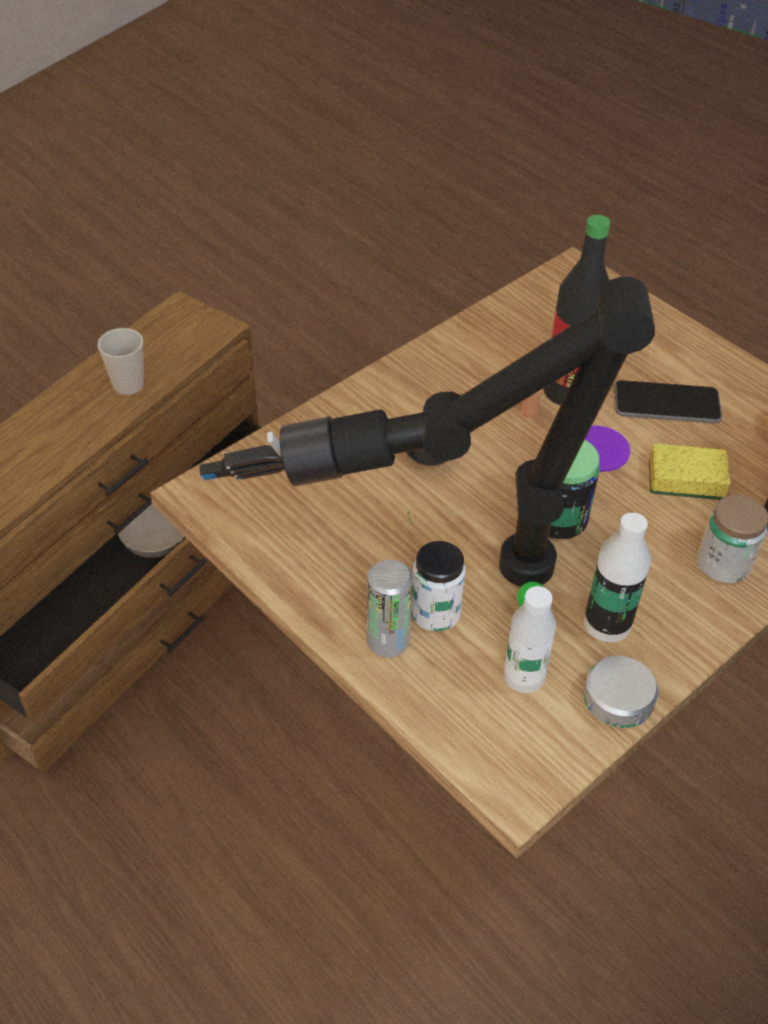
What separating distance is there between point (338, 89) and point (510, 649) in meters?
3.26

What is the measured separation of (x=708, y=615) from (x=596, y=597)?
175 mm

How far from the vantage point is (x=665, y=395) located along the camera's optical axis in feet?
5.83

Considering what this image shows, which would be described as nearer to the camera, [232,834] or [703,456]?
[703,456]

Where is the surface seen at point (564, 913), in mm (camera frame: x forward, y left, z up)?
(2198, -335, -745)

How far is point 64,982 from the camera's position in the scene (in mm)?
2098

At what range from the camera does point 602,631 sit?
1.47m

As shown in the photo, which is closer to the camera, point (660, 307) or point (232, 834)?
point (660, 307)

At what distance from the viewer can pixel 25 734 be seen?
7.904 feet

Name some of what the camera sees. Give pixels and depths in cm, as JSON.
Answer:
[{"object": "can", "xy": [620, 691], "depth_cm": 139.2}]

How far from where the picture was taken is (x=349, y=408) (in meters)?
1.76

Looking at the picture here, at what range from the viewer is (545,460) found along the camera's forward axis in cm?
138.8

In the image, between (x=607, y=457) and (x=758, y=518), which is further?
(x=607, y=457)

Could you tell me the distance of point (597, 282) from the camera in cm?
161.5

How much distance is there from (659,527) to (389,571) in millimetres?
438

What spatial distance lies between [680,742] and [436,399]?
1.34m

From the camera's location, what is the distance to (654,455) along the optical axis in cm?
165.4

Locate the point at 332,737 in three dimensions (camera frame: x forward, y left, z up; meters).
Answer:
(2.439, 0.106, -0.464)
